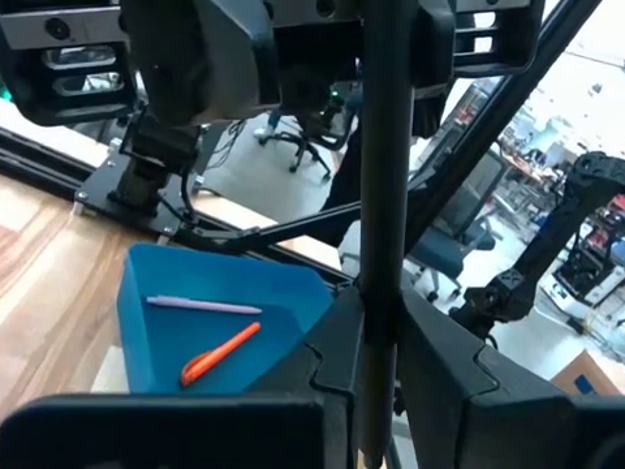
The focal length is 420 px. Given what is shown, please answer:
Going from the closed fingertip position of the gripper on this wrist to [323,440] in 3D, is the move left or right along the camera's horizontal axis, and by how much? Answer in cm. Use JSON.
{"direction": "left", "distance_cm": 1.8}

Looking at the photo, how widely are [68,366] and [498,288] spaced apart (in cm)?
61.0

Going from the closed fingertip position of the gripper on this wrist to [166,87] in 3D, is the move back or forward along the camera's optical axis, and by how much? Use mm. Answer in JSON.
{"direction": "forward", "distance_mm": 28}

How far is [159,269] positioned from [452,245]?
2.349 m

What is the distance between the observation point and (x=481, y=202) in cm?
271.0

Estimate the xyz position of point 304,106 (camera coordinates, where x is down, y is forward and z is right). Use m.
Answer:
(-0.042, 0.140, -0.003)

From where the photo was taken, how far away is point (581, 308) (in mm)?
3807

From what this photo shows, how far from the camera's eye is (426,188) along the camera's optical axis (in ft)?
1.932

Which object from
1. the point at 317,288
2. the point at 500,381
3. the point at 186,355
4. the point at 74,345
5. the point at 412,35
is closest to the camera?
the point at 500,381

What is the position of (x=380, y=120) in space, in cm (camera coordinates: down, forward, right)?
(-2.3, 8.6, 1.4)

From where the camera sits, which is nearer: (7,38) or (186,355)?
(7,38)

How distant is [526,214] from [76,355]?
399.6 cm

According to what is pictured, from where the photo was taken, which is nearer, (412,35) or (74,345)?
(412,35)

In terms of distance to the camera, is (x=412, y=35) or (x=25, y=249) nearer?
(x=412, y=35)

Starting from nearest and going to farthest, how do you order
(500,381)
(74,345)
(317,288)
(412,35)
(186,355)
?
1. (500,381)
2. (412,35)
3. (74,345)
4. (186,355)
5. (317,288)

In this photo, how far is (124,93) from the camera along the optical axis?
156mm

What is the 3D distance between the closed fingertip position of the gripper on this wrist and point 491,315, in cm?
68.2

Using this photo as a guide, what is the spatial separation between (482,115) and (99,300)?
1.656 ft

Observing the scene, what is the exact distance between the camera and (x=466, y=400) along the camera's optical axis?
0.200 feet

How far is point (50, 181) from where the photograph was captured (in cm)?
55.4

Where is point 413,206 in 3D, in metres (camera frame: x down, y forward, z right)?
(-0.041, 0.603, 0.147)

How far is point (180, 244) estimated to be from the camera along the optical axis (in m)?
0.600

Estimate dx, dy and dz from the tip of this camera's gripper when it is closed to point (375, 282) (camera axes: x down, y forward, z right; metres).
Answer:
(-0.009, -0.010, -0.004)

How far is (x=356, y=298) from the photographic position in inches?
3.89

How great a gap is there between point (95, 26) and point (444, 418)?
149 millimetres

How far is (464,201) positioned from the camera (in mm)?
2747
